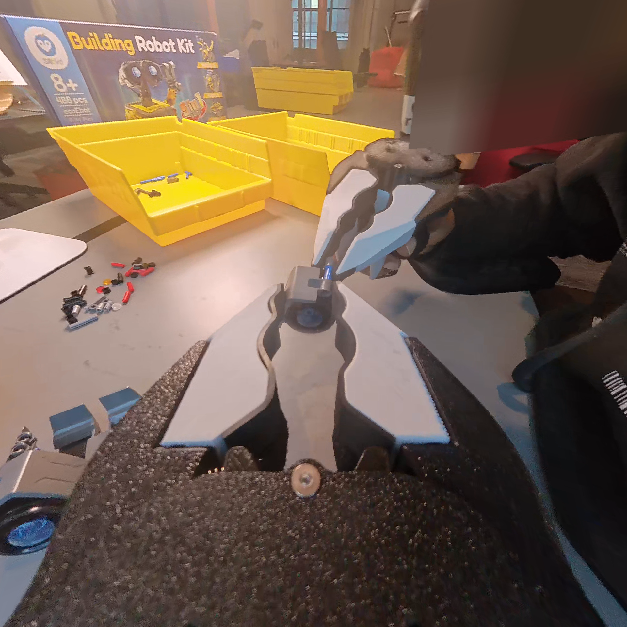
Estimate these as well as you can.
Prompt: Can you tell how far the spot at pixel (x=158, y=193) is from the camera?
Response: 47.8 cm

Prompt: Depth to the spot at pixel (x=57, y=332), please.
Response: 25.4 cm

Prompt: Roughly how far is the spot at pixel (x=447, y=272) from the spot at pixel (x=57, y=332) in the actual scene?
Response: 41.8 cm

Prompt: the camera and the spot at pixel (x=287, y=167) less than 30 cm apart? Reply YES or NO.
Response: NO

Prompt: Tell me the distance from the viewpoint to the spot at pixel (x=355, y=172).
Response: 20.3 cm

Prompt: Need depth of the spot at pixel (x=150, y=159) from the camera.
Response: 52.3 cm

